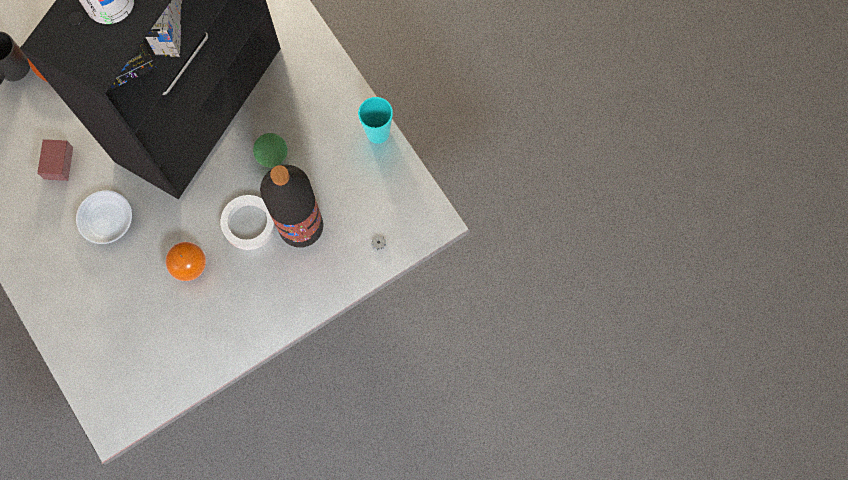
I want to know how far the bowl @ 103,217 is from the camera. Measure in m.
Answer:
2.17
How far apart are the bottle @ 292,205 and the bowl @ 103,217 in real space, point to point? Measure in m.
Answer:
0.47
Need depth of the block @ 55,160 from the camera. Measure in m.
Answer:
2.16
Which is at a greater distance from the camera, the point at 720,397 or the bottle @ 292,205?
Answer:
point at 720,397
